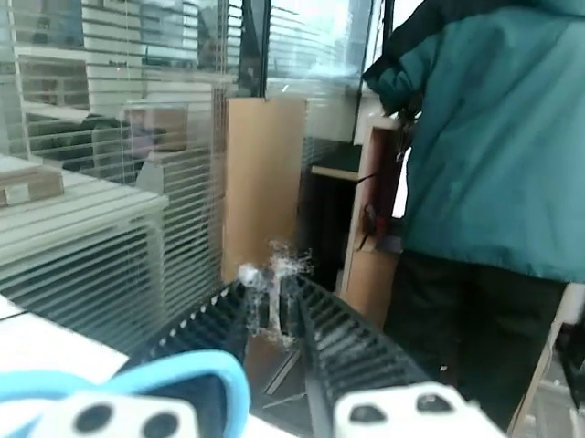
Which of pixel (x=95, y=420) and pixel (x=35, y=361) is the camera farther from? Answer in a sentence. Of pixel (x=95, y=420) and pixel (x=35, y=361), the more distant from the viewpoint is pixel (x=35, y=361).
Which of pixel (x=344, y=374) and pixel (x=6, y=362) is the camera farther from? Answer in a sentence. Of pixel (x=344, y=374) and pixel (x=6, y=362), the more distant from the viewpoint is pixel (x=6, y=362).
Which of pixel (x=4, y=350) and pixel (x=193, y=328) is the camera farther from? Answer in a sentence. Of pixel (x=4, y=350) and pixel (x=193, y=328), the more distant from the viewpoint is pixel (x=4, y=350).
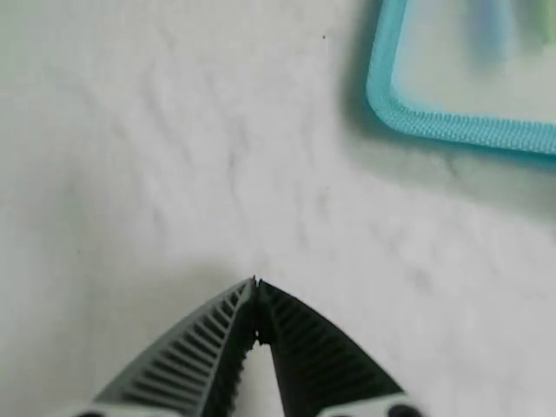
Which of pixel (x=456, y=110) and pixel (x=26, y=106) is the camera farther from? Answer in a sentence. Of pixel (x=456, y=110) and pixel (x=26, y=106), the more distant from the viewpoint is pixel (x=26, y=106).
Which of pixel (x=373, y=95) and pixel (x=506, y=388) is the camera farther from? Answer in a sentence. Of pixel (x=373, y=95) and pixel (x=506, y=388), the more distant from the viewpoint is pixel (x=373, y=95).
